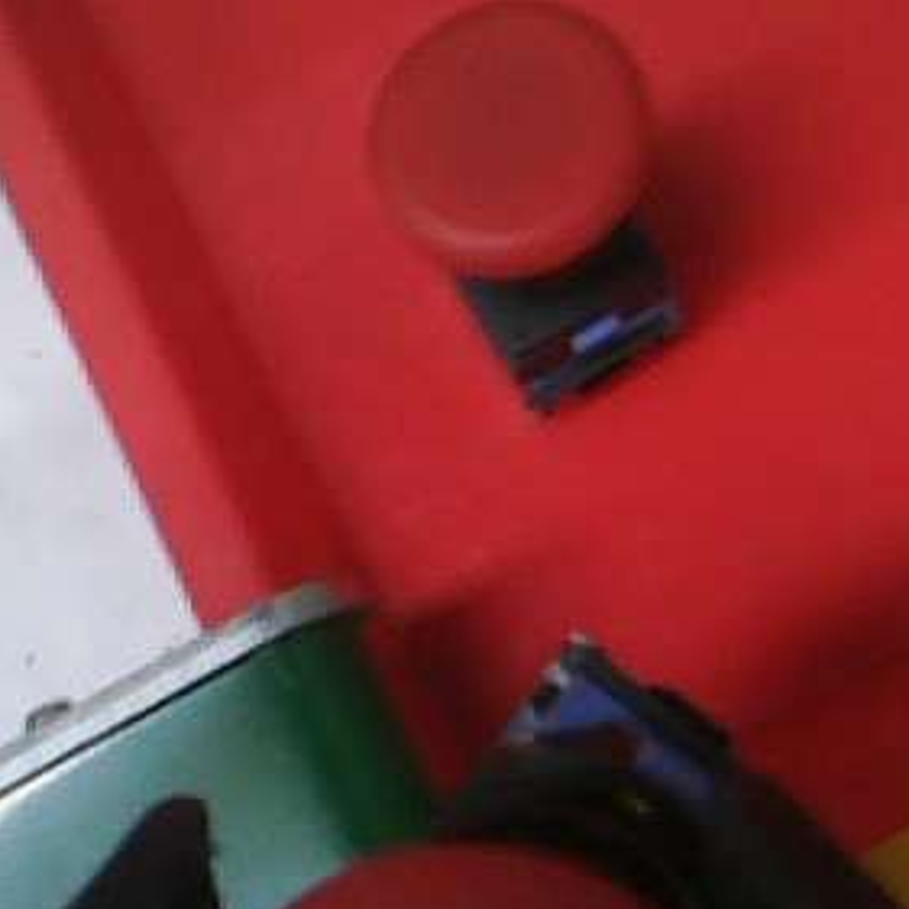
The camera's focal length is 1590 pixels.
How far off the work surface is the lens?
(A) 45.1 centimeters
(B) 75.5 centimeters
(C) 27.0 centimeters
C
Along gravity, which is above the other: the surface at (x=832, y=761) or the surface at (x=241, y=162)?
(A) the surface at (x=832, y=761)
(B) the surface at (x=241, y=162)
A
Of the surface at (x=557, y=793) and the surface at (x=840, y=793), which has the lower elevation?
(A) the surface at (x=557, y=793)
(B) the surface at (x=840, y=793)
B
